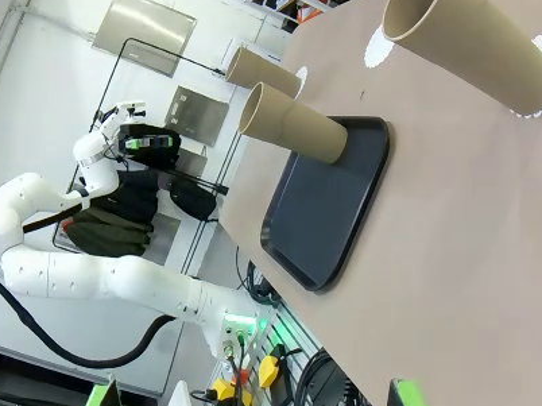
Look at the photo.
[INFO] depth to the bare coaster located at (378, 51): 0.8 m
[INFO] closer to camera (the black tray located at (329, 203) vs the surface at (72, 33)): The black tray located at (329, 203)
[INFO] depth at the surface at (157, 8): 4.3 m
